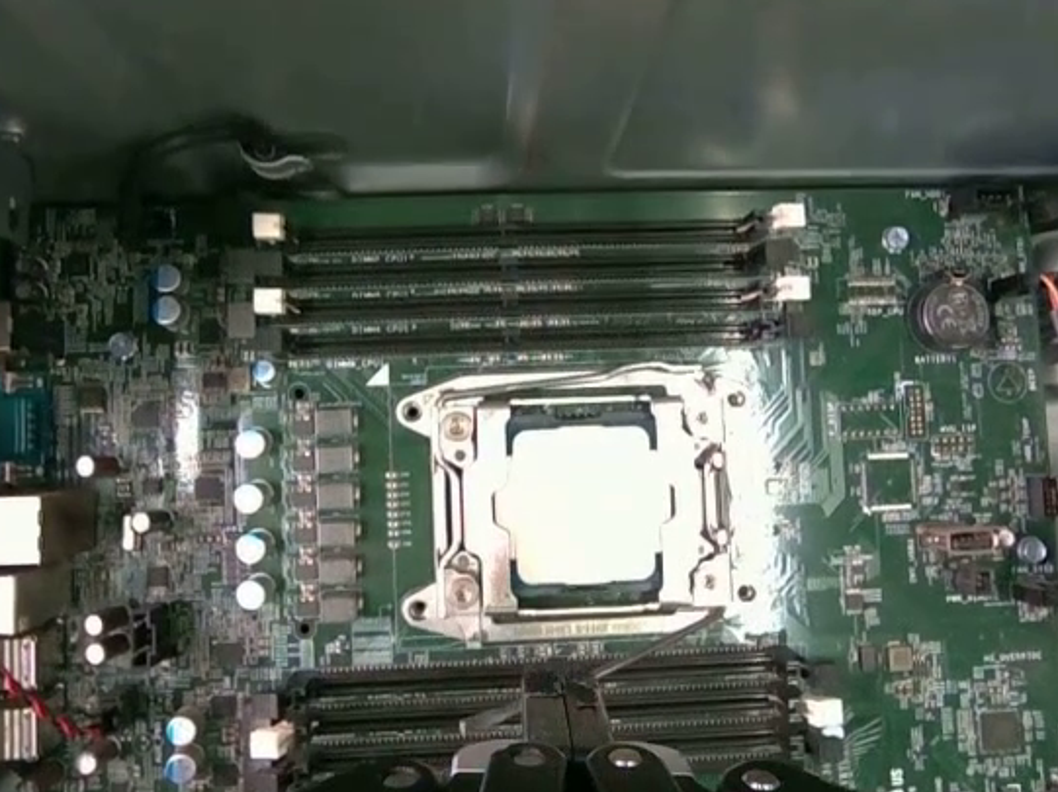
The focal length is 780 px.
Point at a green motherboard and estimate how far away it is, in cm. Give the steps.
Pixel: (794, 376)
Edge pixels: (99, 523), (1053, 519)
Span in the image = √((1053 − 99)² + (523 − 519)²) = 954 px
Physical span ≈ 27.8 cm
Distance from the camera = focal length × physical span / span in the image = 780 × 27.8 / 954 = 22.7 cm
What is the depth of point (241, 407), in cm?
22.0
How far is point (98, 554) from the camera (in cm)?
21.6
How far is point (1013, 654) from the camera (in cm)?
22.7
